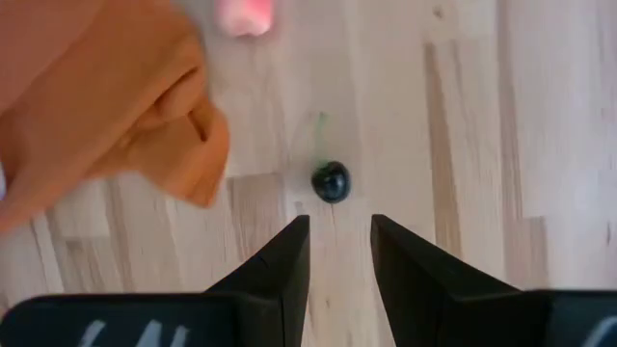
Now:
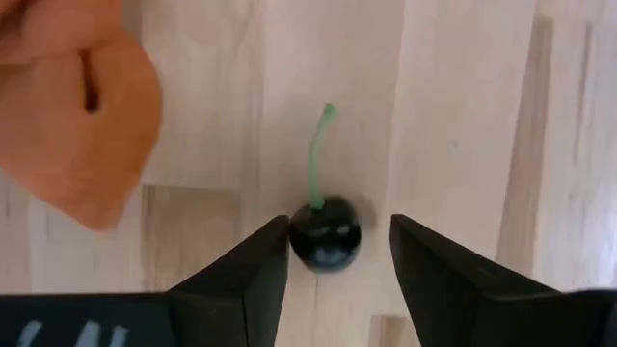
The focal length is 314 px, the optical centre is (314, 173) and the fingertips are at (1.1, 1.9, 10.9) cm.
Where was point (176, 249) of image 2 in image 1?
[250, 212]
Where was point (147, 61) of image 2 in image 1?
[215, 108]
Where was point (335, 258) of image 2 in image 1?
[338, 192]
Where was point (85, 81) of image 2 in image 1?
[195, 127]
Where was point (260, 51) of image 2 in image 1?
[277, 91]
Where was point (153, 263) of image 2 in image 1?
[239, 223]
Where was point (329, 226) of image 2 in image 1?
[331, 175]
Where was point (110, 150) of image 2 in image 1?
[210, 161]
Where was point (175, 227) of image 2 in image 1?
[248, 199]
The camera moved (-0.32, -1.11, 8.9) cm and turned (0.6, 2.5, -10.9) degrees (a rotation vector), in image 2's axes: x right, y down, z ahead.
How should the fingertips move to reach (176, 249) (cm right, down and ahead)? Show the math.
In image 1: (250, 212)
Lens distortion: small
Corrected for the turn = (250, 212) rotated by (-0.6, -2.5, 10.9) degrees = (229, 201)
Shift in x = 229 - 176 = 53 px
Pixels from centre = 229 - 314 = -85 px
Depth = (focal length × move right - pixels from centre × move ahead) / shift = (314 × (-0.32) - (-85) × 8.9) / 53 = (-100.48 - (-756.5)) / 53 = 656.02 / 53 = 12.4 cm
Right of the camera = (x - centre x) × depth / focal length = (176 - 314) × 12.4 / 314 = -5.4 cm
Down from the camera = (y - centre y) × depth / focal length = (249 - 173) × 12.4 / 314 = 3.0 cm
From the fingertips = (right, down, depth) - fingertips = (-5.4, 3.0, 12.4) - (1.1, 1.9, 10.9) = (-6.5, 1.1, 1.5) cm
Would the fingertips close on that exact spot? no
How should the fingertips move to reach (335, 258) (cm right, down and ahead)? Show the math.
In image 1: (338, 192)
Lens distortion: small
Corrected for the turn = (338, 192) rotated by (-0.6, -2.5, 10.9) degrees = (320, 198)
Shift in y = 198 - 258 = -60 px
Pixels from centre = 198 - 173 = 25 px
Depth = (focal length × move down - pixels from centre × move ahead) / shift = (314 × (-1.11) - 25 × 8.9) / (-60) = (-348.54 - 222.5) / (-60) = -571.04 / (-60) = 9.5 cm
Right of the camera = (x - centre x) × depth / focal length = (335 - 314) × 9.5 / 314 = 0.6 cm
Down from the camera = (y - centre y) × depth / focal length = (258 - 173) × 9.5 / 314 = 2.6 cm
From the fingertips = (right, down, depth) - fingertips = (0.6, 2.6, 9.5) - (1.1, 1.9, 10.9) = (-0.5, 0.7, -1.4) cm
Would the fingertips close on that exact spot? yes
